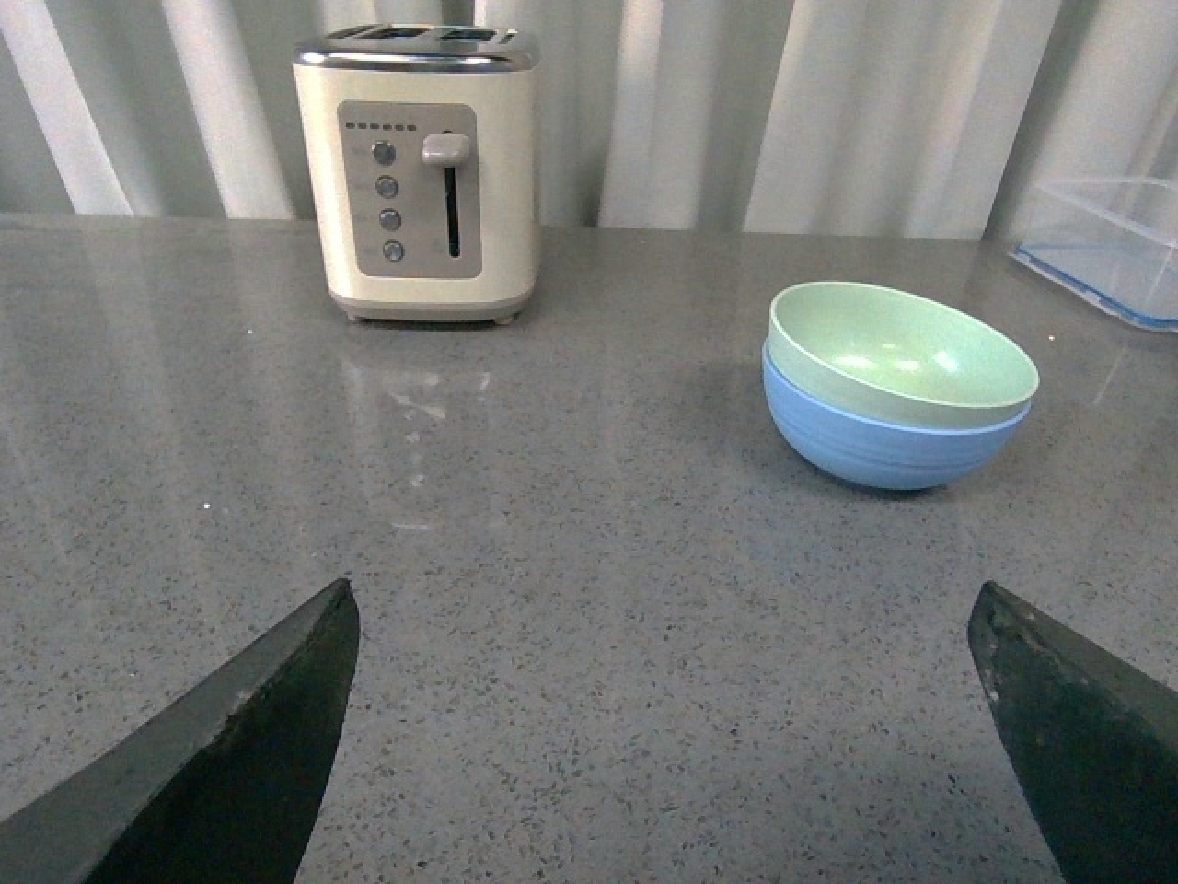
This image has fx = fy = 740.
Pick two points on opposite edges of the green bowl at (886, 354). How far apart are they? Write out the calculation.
Actual span ≈ 13.0 cm
Edges: (770, 327), (1035, 389)
Apparent span = sqrt((1035 - 770)^2 + (389 - 327)^2) = 272 px
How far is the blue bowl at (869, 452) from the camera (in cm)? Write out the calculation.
Actual span ≈ 10.9 cm
Edges: (769, 407), (992, 455)
Apparent span = sqrt((992 - 769)^2 + (455 - 407)^2) = 228 px
Depth = focal length * actual span / apparent span = 740 * 10.9 / 228 = 35.4 cm
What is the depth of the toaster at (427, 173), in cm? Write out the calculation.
Actual span ≈ 14.6 cm
Edges: (311, 173), (536, 173)
Apparent span = 536 - 311 = 225 px
Depth = focal length * actual span / apparent span = 740 * 14.6 / 225 = 48.0 cm
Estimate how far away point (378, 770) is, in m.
0.240
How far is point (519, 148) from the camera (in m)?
0.474
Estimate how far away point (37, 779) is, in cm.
23.3
